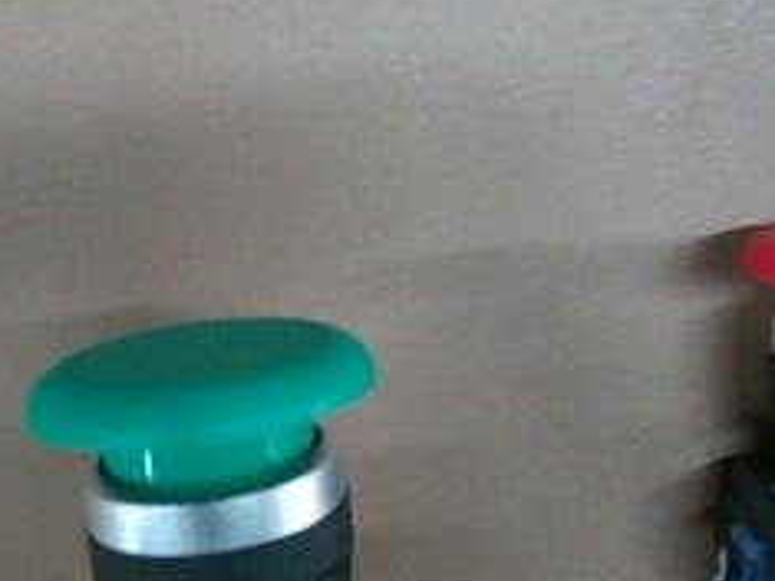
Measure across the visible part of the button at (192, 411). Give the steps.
Physical size ~ 3.5 cm
Endpoints: (31, 429), (366, 392)
Apparent size = sqrt((366 - 31)**2 + (429 - 392)**2) = 337 px
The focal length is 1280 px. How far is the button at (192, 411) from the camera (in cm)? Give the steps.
Distance from the camera = focal length * physical size / apparent size = 1280 * 3.5 / 337 = 13.3 cm
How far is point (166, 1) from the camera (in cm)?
19.5
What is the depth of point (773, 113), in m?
0.198
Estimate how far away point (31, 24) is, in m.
0.195
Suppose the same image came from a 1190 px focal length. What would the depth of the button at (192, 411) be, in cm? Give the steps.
Distance from the camera = focal length * physical size / apparent size = 1190 * 3.5 / 337 = 12.4 cm
